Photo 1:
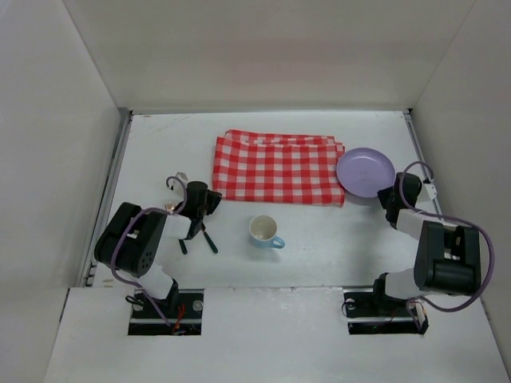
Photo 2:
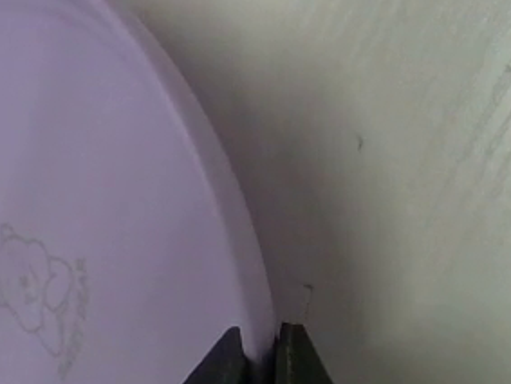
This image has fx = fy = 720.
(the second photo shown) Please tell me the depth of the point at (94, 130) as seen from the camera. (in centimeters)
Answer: Looks like 18.2cm.
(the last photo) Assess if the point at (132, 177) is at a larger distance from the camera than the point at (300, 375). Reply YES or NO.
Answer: YES
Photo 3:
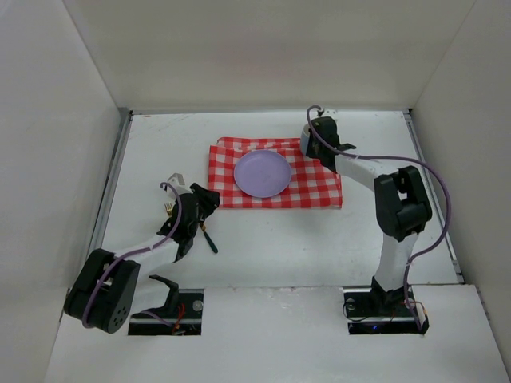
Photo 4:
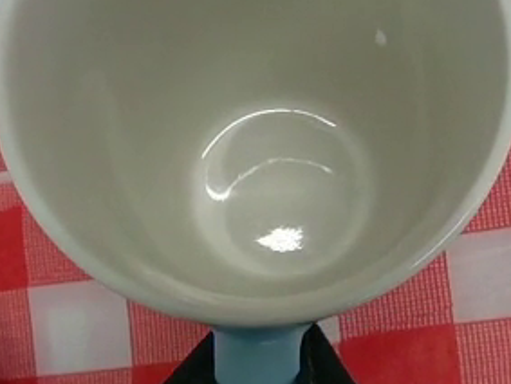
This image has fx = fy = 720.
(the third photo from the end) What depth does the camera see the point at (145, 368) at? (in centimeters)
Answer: I'd say 18.0cm.
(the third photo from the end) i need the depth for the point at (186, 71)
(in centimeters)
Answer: Around 18.8cm.
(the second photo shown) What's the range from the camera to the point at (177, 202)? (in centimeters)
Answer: 16.8cm.
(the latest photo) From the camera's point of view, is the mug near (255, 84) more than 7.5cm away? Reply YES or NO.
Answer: YES
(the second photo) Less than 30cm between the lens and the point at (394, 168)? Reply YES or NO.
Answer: YES
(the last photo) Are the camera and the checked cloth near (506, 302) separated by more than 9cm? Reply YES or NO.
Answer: YES
